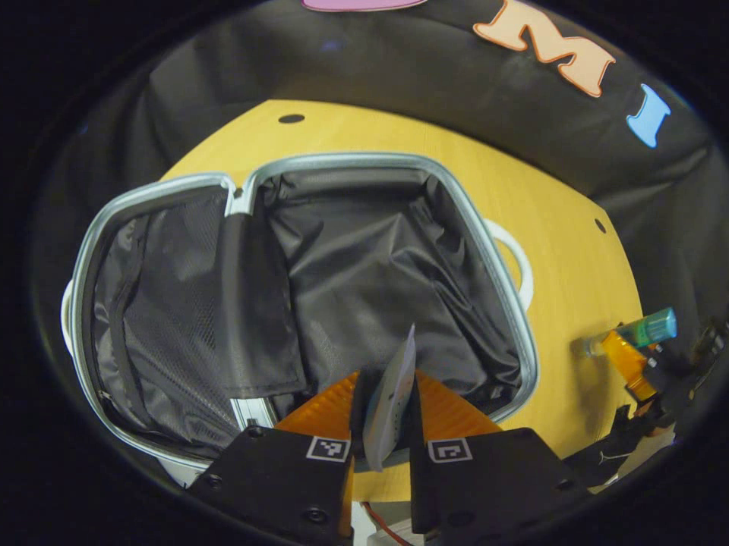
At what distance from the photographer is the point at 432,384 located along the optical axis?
0.112 metres

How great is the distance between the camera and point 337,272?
21.5 cm

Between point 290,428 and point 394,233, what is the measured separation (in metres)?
0.201

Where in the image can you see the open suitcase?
[377, 250]

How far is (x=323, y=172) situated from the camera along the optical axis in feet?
0.709

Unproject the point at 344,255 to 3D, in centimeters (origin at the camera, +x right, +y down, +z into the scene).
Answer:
(-1.8, -1.8, 22.0)

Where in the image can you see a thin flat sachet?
(392,394)

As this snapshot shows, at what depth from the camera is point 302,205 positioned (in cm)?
23.2

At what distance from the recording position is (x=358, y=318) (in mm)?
196

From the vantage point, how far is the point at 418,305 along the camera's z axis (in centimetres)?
20.5

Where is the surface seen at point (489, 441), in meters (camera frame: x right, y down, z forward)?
(0.039, 0.063, 0.053)

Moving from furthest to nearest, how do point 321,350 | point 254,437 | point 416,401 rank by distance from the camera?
1. point 321,350
2. point 416,401
3. point 254,437

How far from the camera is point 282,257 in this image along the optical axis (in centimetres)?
21.0

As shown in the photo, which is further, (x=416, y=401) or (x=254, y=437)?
(x=416, y=401)

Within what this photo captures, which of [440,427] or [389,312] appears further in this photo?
[389,312]

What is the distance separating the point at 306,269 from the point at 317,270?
0.010 meters

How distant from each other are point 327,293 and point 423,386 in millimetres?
123

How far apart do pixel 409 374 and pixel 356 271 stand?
12.4cm

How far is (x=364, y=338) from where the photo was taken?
187 mm
